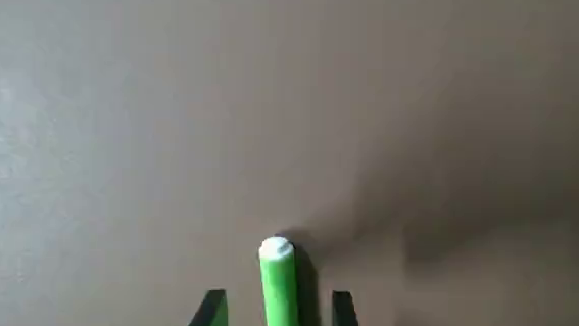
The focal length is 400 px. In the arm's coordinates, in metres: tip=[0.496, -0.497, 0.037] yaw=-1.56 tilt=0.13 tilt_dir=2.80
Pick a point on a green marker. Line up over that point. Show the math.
Green marker: pixel (279, 311)
Spot straight below the gripper: (284, 286)
Error right in the picture ≈ -0.002 m
Error up in the picture ≈ -0.012 m
Picture right, in the arm's axes = (cos(yaw), sin(yaw)) = (cos(-1.56), sin(-1.56)) = (0.011, -1.000)
Picture up, in the arm's axes = (-sin(yaw), cos(yaw)) = (1.000, 0.011)
Move = error right * picture right + error up * picture up = -0.002 * (0.011, -1.000) + (-0.012) * (1.000, 0.011) = (-0.012, 0.002) m
Goal = tip + move = (0.496, -0.497) + (-0.012, 0.002) = (0.484, -0.495) m
Length of the move = sqrt((-0.012)^2 + 0.002^2) = 0.012 m
Lined up before the move (within 0.02 m)? 0.012 < 0.02, so yes
